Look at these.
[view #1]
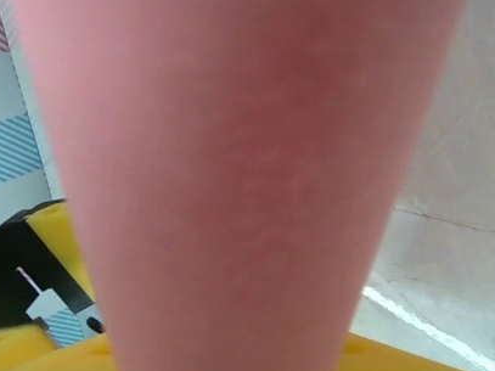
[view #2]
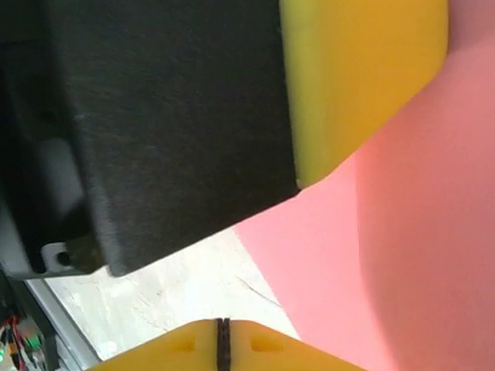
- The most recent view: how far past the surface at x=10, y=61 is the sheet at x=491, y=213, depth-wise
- Approximately 0.028 m.
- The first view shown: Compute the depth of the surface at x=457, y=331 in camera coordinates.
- Approximately 0.185 m.
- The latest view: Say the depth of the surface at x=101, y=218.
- Approximately 0.069 m.
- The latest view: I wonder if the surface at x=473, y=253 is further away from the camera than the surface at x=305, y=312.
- No.
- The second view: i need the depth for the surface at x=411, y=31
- Approximately 0.077 m.
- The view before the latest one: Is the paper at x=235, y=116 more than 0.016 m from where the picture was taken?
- Yes.
